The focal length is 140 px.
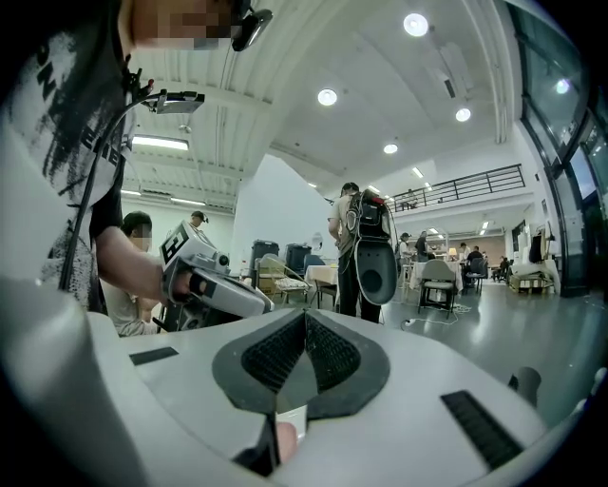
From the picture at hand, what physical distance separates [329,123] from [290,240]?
14.277 feet

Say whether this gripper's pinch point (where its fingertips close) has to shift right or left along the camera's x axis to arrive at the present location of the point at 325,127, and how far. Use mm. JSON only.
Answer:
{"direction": "right", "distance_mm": 736}

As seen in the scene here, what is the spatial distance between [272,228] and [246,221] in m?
0.730

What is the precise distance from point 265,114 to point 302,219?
297.4cm

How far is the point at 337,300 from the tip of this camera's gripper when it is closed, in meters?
1.587

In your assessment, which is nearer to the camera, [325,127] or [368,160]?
[325,127]

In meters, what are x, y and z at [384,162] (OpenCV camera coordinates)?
(3.740, -3.636, 5.897)

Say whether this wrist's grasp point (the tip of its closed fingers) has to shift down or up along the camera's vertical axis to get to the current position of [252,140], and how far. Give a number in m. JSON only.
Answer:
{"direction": "up", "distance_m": 1.622}

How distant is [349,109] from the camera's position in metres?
3.625

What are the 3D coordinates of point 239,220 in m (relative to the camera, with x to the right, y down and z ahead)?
(-1.276, -0.359, 2.649)

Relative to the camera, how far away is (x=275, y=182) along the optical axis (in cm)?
355.4

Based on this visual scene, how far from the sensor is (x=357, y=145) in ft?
17.213

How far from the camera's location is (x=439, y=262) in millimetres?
1448

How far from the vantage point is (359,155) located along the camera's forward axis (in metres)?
5.868

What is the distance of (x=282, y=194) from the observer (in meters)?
3.682

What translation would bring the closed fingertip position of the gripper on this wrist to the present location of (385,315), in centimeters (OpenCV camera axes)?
(111.5, 101.4, 161.4)

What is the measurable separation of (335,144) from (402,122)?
2723mm

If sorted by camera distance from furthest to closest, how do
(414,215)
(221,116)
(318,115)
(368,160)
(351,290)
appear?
1. (368,160)
2. (414,215)
3. (318,115)
4. (221,116)
5. (351,290)

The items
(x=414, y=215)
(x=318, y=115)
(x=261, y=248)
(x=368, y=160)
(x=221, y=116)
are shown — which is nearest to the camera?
(x=221, y=116)

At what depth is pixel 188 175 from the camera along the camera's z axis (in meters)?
3.014

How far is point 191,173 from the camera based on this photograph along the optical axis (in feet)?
9.674

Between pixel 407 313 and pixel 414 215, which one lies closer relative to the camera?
pixel 407 313

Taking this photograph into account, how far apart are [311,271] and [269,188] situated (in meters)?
2.369

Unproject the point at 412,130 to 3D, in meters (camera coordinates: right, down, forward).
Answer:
(3.929, -3.955, 3.808)

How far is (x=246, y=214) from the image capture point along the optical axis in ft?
8.982

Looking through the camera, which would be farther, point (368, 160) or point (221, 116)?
point (368, 160)

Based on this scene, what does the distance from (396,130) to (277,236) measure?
5.686 metres
